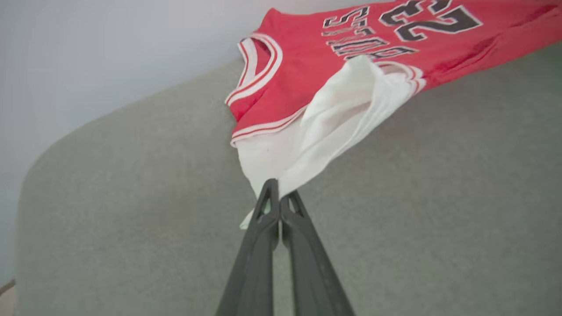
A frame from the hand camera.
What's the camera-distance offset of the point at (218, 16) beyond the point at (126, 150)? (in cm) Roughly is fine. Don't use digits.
eight centimetres

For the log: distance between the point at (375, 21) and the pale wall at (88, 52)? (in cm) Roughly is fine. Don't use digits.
forty-five centimetres

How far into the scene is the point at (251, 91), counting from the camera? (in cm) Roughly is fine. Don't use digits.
twenty-seven centimetres

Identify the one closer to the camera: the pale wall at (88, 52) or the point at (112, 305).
the point at (112, 305)

